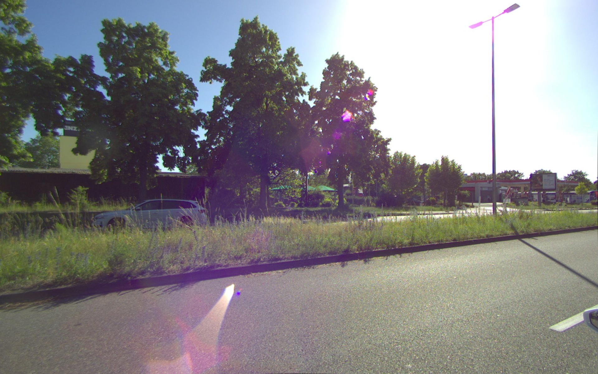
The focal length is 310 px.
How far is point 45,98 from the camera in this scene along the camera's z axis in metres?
19.1

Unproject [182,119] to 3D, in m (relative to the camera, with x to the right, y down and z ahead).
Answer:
(-7.73, -4.35, 20.04)

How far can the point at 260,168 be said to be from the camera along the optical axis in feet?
93.0

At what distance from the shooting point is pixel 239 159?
28.2 meters

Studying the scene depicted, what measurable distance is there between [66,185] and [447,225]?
105 feet

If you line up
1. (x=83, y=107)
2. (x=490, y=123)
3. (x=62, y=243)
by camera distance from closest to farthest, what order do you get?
(x=62, y=243) < (x=490, y=123) < (x=83, y=107)

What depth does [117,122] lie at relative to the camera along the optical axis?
22.2 metres

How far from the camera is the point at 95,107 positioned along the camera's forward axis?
807 inches

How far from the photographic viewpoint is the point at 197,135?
23.5m

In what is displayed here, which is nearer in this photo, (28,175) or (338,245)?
(338,245)

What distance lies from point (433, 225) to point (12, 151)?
27811 millimetres

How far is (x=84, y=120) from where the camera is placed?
20.9 metres

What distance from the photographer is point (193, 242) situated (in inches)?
257

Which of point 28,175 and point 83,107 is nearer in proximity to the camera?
point 83,107

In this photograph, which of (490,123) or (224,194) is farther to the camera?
(224,194)

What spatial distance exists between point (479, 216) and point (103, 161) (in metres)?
25.2

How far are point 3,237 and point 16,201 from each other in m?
27.0

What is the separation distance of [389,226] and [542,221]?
28.1 feet

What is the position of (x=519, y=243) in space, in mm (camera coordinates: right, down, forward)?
(6460, 1535, 9054)

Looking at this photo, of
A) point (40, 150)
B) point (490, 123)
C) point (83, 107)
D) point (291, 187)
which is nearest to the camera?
point (490, 123)

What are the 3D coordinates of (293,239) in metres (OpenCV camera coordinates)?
(-0.19, 1.14, 7.19)

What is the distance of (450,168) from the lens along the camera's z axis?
52.3 m

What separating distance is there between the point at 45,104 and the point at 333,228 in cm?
2112
